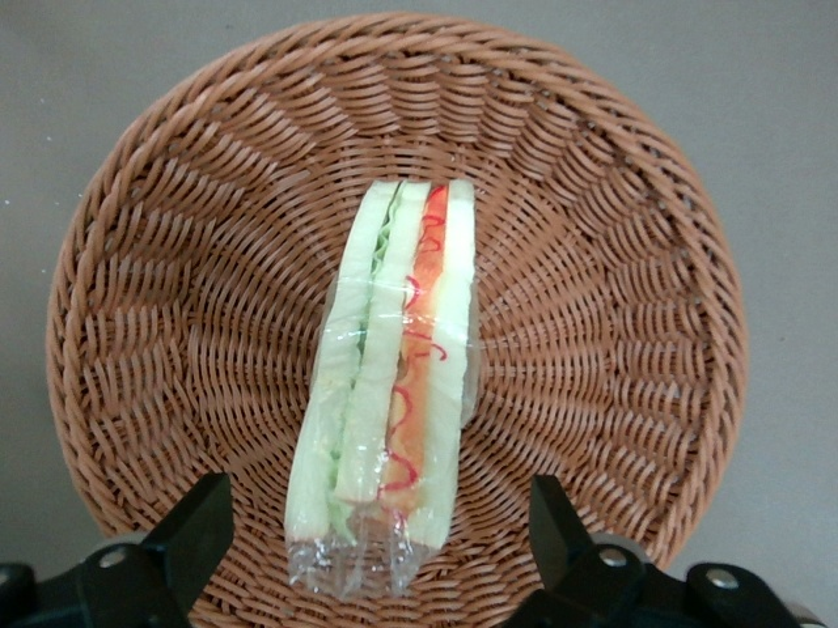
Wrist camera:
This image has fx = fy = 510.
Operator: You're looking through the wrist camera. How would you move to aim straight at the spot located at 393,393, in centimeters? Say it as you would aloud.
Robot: Right by zero centimetres, then up by three centimetres.
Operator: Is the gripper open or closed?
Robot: The gripper is open, with a wide gap between its two black fingers.
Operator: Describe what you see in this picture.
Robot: A sandwich in clear plastic wrap lies in a round brown woven basket on a grey surface, with two black gripper fingers at the bottom edge.
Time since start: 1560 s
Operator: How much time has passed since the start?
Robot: 1560 seconds have passed since the start.
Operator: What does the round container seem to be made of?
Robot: It seems to be made of woven wicker or a similar material.
